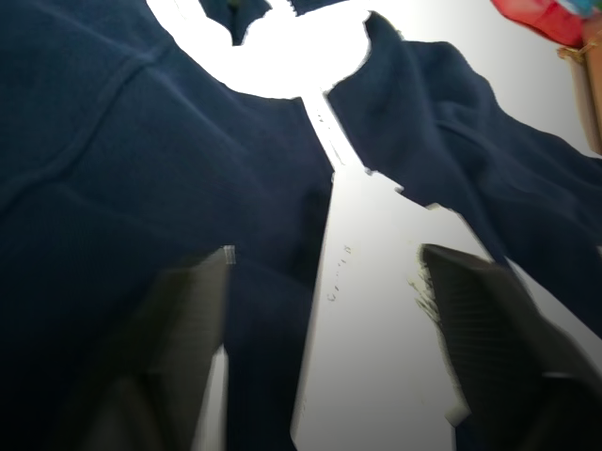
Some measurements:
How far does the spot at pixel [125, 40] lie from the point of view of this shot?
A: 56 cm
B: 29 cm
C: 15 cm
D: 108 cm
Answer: C
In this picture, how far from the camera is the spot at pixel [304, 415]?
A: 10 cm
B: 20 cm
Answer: A
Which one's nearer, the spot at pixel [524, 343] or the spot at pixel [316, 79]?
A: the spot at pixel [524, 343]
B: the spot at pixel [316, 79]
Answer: A
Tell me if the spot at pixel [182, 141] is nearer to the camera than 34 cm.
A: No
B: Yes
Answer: B
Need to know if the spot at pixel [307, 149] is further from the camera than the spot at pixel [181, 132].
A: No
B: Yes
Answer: B
